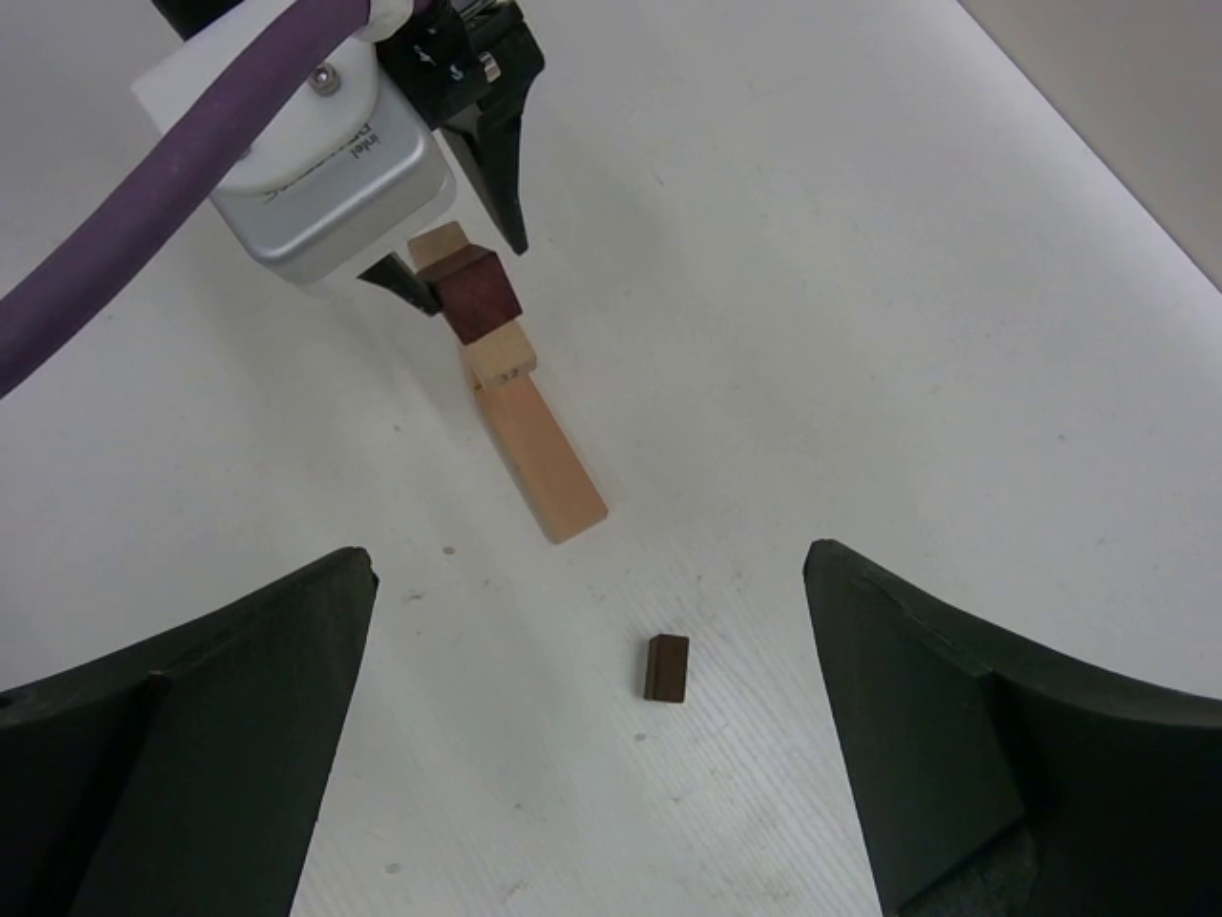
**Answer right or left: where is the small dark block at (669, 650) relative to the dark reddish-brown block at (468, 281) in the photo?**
right

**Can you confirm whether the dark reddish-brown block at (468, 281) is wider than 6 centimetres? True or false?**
False

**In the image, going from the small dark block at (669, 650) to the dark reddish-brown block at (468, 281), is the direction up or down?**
up

